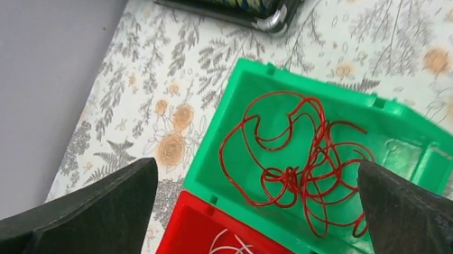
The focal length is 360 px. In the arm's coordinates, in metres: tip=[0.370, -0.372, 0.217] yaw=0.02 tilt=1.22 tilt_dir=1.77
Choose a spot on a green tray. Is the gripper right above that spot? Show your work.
Green tray: at (407, 143)
Going straight down, the gripper lands at: (350, 204)
Offset right in the picture ≈ 0.052 m
Offset up in the picture ≈ 0.049 m
Picture right, in the arm's axes = (cos(yaw), sin(yaw)) = (cos(0.02), sin(0.02)) = (1.000, 0.020)
Picture up, in the arm's axes = (-sin(yaw), cos(yaw)) = (-0.020, 1.000)
Move = offset right × picture right + offset up × picture up = 0.052 × (1.000, 0.020) + 0.049 × (-0.020, 1.000) = (0.051, 0.050) m
Goal = tip + move = (0.370, -0.372) + (0.051, 0.050) = (0.421, -0.322) m
Length of the move = √(0.051² + 0.050²) = 0.071 m
Lined up (within 0.02 m)? 0.071 ≥ 0.02, so no
